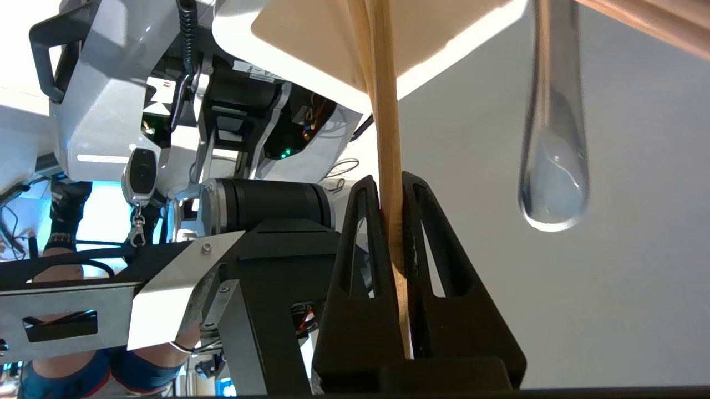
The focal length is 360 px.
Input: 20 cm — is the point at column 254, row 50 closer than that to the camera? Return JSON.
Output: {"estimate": true}
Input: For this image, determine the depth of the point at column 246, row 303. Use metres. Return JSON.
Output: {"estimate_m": 0.374}
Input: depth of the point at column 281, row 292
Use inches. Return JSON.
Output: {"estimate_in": 15.8}
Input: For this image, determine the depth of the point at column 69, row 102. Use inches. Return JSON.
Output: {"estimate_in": 22.7}
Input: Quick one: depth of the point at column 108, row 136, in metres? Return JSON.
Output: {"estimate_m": 0.646}
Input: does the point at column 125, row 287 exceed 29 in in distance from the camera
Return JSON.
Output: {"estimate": false}
